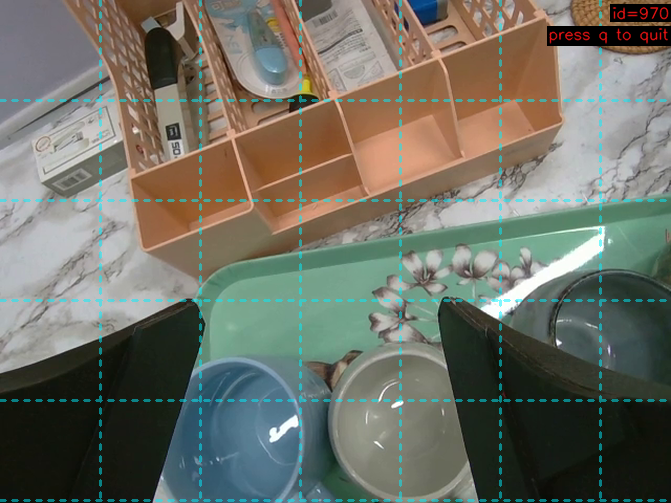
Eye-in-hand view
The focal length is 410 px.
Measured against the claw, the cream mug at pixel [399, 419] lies right.
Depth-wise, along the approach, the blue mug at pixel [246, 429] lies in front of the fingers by 18 mm.
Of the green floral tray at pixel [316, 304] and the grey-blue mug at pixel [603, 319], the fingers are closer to the green floral tray.
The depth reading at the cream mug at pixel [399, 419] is 294 mm.
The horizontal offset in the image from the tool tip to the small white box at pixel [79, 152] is 237 mm to the left.
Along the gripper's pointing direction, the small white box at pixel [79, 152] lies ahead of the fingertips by 244 mm.
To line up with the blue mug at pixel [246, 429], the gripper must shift left.
